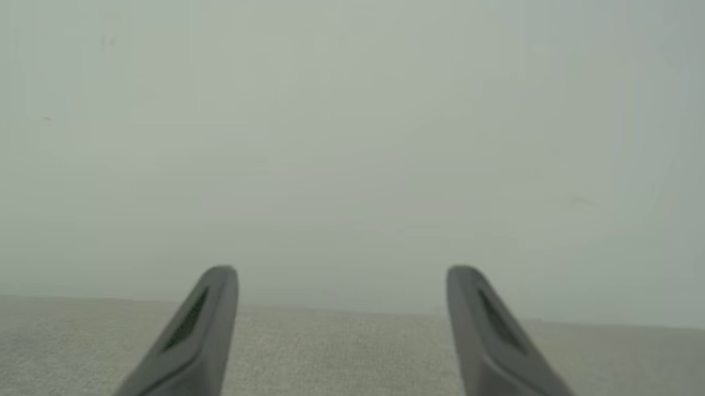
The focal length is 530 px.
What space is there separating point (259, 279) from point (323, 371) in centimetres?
31.8

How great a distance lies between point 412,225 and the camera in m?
0.633

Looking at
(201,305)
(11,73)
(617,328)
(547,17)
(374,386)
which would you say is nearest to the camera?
(201,305)

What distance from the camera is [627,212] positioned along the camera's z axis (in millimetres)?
598

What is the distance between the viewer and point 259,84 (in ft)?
2.013

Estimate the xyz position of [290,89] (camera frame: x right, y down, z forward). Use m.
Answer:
(-0.073, -0.124, 0.610)

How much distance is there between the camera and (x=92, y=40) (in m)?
0.626

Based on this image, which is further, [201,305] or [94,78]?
[94,78]

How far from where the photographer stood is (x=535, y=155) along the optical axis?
59.5cm

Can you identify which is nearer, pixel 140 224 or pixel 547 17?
pixel 547 17

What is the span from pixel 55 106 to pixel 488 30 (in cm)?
52.8

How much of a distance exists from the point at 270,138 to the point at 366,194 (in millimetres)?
133

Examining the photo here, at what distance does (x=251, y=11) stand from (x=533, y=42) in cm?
30.5

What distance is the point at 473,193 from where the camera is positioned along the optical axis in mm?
614

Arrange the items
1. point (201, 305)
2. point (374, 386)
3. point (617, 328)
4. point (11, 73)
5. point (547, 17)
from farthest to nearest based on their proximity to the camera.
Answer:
point (11, 73) > point (547, 17) > point (617, 328) > point (374, 386) > point (201, 305)

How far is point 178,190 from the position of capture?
661 millimetres

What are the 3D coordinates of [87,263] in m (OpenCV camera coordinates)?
(-0.372, 0.090, 0.708)

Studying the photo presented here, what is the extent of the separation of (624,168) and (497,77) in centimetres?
17.3

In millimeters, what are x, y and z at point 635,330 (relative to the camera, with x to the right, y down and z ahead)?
(255, 120, 466)

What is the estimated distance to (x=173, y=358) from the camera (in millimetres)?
80

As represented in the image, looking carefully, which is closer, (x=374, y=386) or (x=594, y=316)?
(x=374, y=386)

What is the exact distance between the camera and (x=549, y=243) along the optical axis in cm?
61.8

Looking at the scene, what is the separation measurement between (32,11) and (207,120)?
0.809ft
